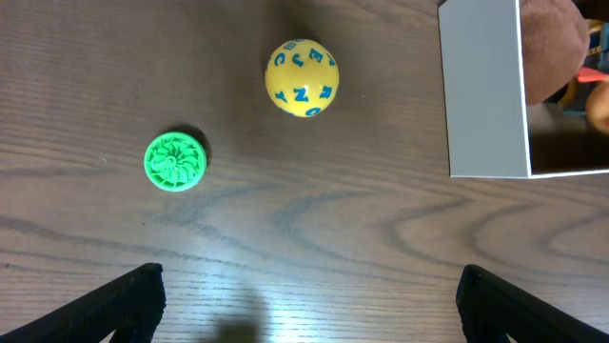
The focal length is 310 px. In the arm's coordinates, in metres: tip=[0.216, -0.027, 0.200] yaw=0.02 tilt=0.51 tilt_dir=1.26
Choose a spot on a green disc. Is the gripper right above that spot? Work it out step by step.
Green disc: at (174, 157)
Spot straight below the gripper: (266, 212)
Offset right in the picture: about -0.082 m
Offset up in the picture: about 0.050 m
Picture right, in the arm's axes = (cos(yaw), sin(yaw)) = (cos(0.02), sin(0.02)) = (1.000, 0.020)
Picture up, in the arm's axes = (-sin(yaw), cos(yaw)) = (-0.020, 1.000)
Move = offset right * picture right + offset up * picture up = -0.082 * (1.000, 0.020) + 0.050 * (-0.020, 1.000) = (-0.083, 0.048) m
Goal = tip + move = (0.216, -0.027) + (-0.083, 0.048) = (0.133, 0.021) m
Length of the move = sqrt((-0.083)^2 + 0.048^2) = 0.096 m
Lined up (within 0.02 m)? 0.096 >= 0.02, so no
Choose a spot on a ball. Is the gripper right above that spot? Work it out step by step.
Ball: at (301, 75)
Spot straight below the gripper: (266, 212)
Offset right in the picture: about 0.021 m
Offset up in the picture: about 0.115 m
Picture right, in the arm's axes = (cos(yaw), sin(yaw)) = (cos(0.02), sin(0.02)) = (1.000, 0.020)
Picture up, in the arm's axes = (-sin(yaw), cos(yaw)) = (-0.020, 1.000)
Move = offset right * picture right + offset up * picture up = 0.021 * (1.000, 0.020) + 0.115 * (-0.020, 1.000) = (0.019, 0.115) m
Goal = tip + move = (0.216, -0.027) + (0.019, 0.115) = (0.235, 0.088) m
Length of the move = sqrt(0.019^2 + 0.115^2) = 0.117 m
Lined up (within 0.02 m)? 0.117 >= 0.02, so no
